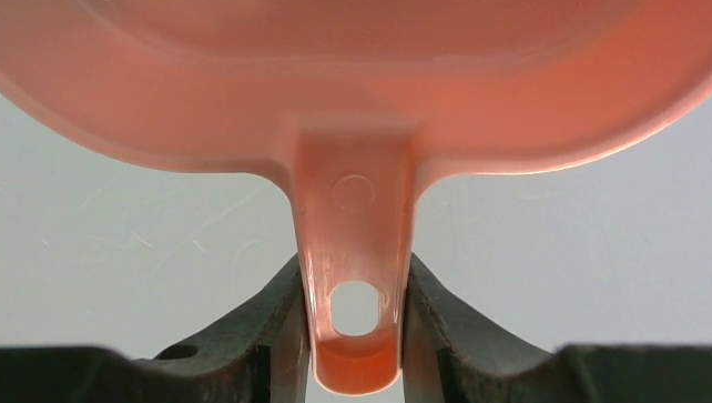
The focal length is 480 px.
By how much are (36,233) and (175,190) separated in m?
0.087

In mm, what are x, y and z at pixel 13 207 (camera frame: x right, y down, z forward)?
(-196, 3, 273)

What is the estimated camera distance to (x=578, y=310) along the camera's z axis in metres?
0.262

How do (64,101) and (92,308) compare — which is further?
(92,308)

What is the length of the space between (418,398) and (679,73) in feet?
0.242

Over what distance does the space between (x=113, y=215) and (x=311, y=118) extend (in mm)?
220

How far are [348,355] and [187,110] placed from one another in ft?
0.225

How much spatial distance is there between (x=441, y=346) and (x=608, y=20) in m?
0.071

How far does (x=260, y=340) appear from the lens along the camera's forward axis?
0.246 ft

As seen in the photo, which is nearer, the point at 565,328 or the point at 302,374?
the point at 302,374

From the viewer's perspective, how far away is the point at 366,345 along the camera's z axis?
0.384 feet

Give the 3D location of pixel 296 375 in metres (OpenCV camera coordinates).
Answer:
(-0.013, 0.037, 0.102)

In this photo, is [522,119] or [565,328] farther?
[565,328]

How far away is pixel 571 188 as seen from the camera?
0.256 meters

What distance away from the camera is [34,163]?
0.270 m

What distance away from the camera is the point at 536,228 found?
0.259 metres

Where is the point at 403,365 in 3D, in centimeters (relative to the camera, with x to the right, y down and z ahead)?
(1.2, 4.0, 11.8)

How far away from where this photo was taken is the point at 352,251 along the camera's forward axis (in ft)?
0.334

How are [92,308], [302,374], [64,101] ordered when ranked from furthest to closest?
[92,308], [302,374], [64,101]

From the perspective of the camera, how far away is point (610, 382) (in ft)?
0.104

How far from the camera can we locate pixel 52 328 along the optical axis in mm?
279

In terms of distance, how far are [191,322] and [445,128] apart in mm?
229

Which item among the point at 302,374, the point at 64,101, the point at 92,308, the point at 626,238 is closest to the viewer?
the point at 64,101
